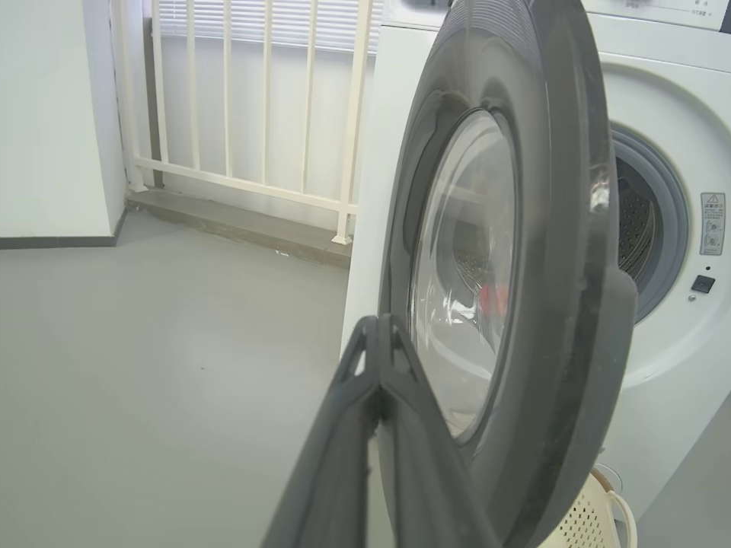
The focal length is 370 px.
<question>how far between the white railing at (228, 114) and the spot at (179, 529)
(1) 537.3 cm (2) 282.8 cm (3) 1020.8 cm (4) 148.9 cm</question>
<answer>(4)</answer>
<question>Tell me how far into the scene the white railing at (228, 114) sits, measured from the camera.
(1) 271.8 cm (2) 156.7 cm (3) 818.0 cm (4) 471.5 cm</question>
<answer>(2)</answer>
<question>How far off is the spot at (709, 179) from whoever took this picture?
(1) 42.8 cm (2) 63.4 cm (3) 94.1 cm (4) 139.5 cm</question>
<answer>(1)</answer>
<question>Relative to the camera, is the spot at (76, 343) nearer than the spot at (91, 69)?
(1) No (2) Yes</question>
<answer>(2)</answer>
<question>Report the point-to-point distance between the spot at (329, 247) and the spot at (215, 201).
(1) 223.9 cm (2) 124.9 cm (3) 38.9 cm (4) 69.7 cm</question>
<answer>(4)</answer>
<question>Tell me the distance from the viewpoint to the spot at (215, 201).
(1) 94.4 cm (2) 697.7 cm (3) 183.9 cm (4) 358.2 cm</question>
<answer>(3)</answer>
<question>The spot at (329, 247) and the spot at (43, 393): which is further from the camera?
(1) the spot at (329, 247) (2) the spot at (43, 393)</question>
<answer>(1)</answer>
<question>Give the 3D distance separating the spot at (43, 393) and the spot at (709, 179).
(1) 120.8 cm (2) 214.2 cm (3) 68.1 cm (4) 379.8 cm</question>
<answer>(1)</answer>
